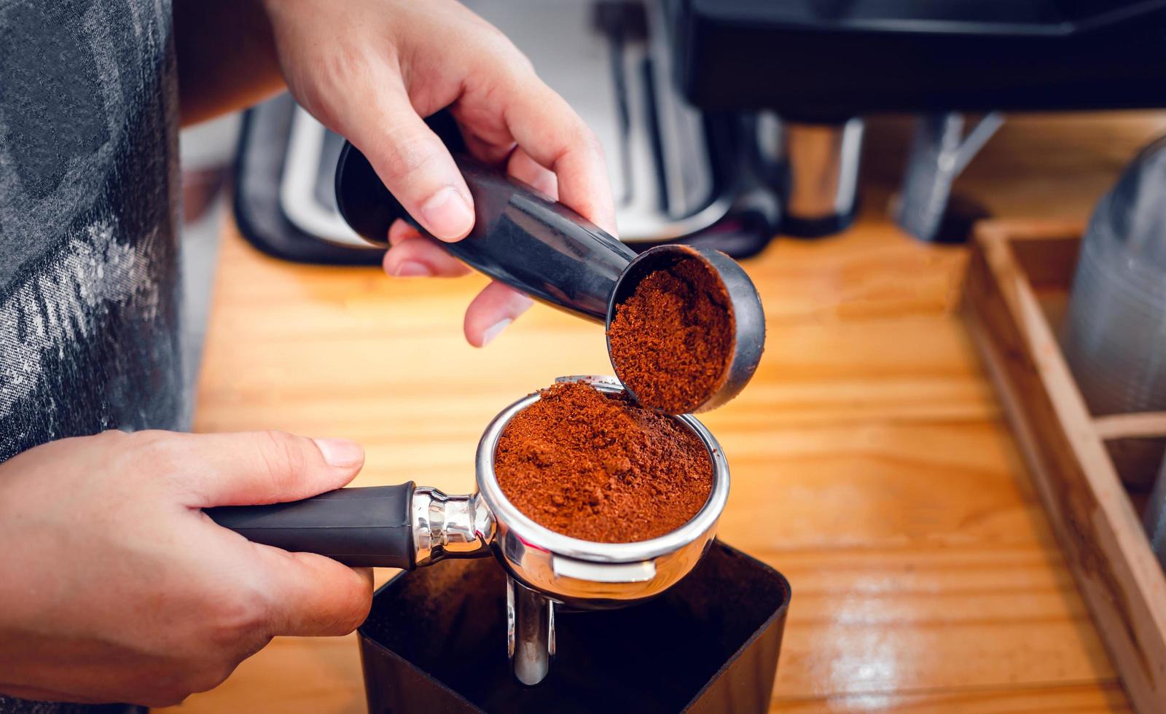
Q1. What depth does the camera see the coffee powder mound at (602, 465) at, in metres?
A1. 0.38 m

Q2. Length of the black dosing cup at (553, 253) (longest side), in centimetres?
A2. 14 cm

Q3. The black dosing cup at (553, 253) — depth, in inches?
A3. 17 in

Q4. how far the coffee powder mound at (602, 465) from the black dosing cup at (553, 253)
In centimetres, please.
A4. 8 cm

